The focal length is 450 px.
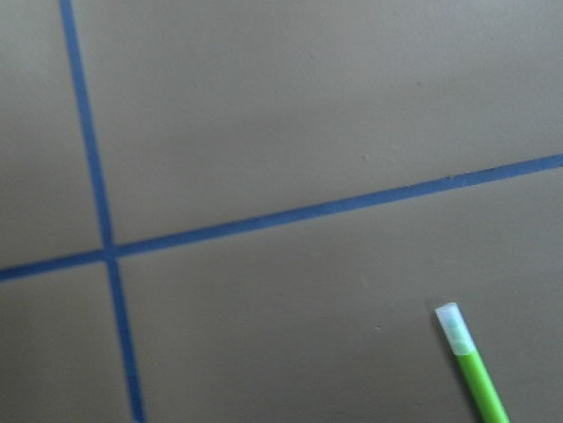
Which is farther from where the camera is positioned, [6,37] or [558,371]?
[6,37]

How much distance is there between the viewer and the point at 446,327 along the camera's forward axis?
33.6 cm

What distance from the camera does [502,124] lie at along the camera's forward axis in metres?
0.350

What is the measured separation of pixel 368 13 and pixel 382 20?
13 millimetres

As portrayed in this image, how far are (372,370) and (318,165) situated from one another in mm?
162

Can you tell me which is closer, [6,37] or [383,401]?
[383,401]

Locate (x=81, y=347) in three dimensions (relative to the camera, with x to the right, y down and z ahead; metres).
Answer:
(-0.153, 0.104, 0.345)

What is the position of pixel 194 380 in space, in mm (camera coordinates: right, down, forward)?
(-66, 129, 342)

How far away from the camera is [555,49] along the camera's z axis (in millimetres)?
354

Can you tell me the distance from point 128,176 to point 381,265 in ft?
0.685

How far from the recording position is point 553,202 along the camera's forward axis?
346mm

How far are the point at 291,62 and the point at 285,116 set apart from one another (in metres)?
0.044

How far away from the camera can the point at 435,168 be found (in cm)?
34.9

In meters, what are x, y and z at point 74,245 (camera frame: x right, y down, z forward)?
(-0.160, 0.026, 0.350)

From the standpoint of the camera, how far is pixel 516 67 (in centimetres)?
35.3

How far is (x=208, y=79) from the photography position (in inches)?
14.06

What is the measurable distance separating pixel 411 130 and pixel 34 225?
304mm

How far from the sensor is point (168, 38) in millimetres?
360

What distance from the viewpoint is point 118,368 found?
34.3cm

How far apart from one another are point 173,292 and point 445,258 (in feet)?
0.691
